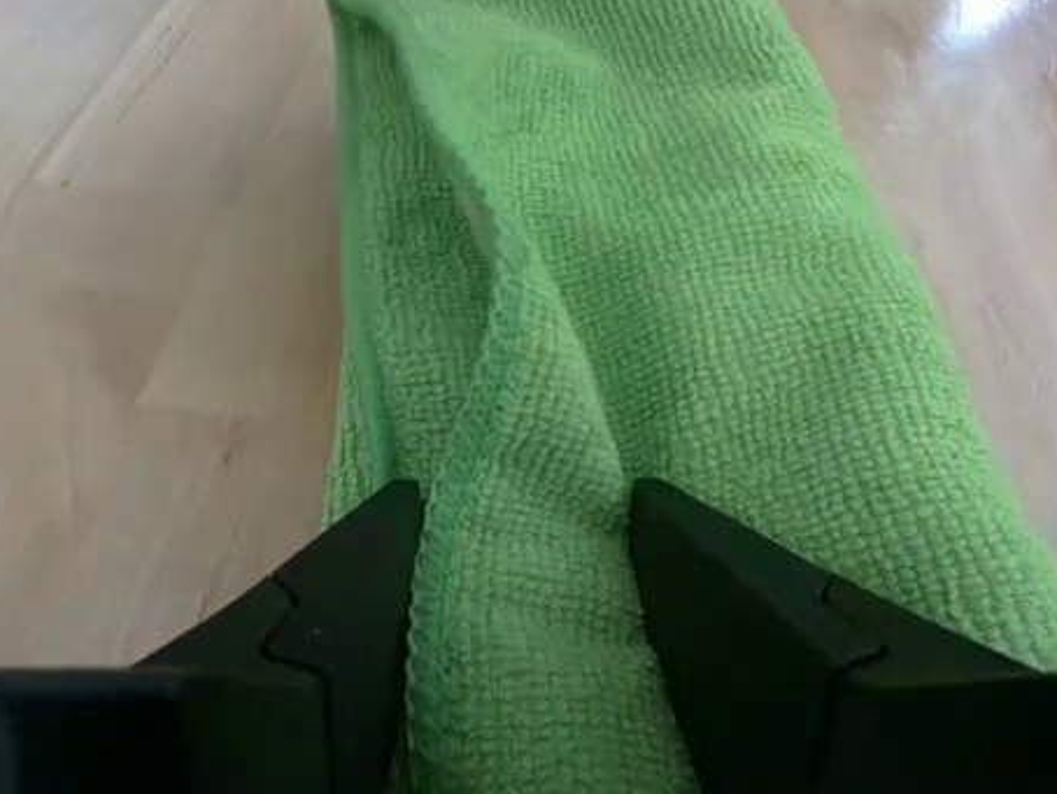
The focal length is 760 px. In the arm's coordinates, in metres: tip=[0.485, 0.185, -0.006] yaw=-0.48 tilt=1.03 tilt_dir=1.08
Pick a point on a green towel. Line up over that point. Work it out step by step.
Green towel: pixel (639, 301)
Going straight down, the gripper lands at: (536, 507)
Error right in the image ≈ 0.016 m
Error up in the image ≈ 0.031 m
Image right, in the arm's axes = (cos(yaw), sin(yaw)) = (cos(-0.48), sin(-0.48)) = (0.887, -0.462)
Image up, in the arm's axes = (-sin(yaw), cos(yaw)) = (0.462, 0.887)
Move = error right * image right + error up * image up = 0.016 * (0.887, -0.462) + 0.031 * (0.462, 0.887) = (0.029, 0.020) m
New position = tip + move = (0.485, 0.185) + (0.029, 0.020) = (0.514, 0.205) m
Length of the move = sqrt(0.029^2 + 0.020^2) = 0.035 m
Lined up before the move (within 0.02 m)? 0.035 >= 0.02, so no
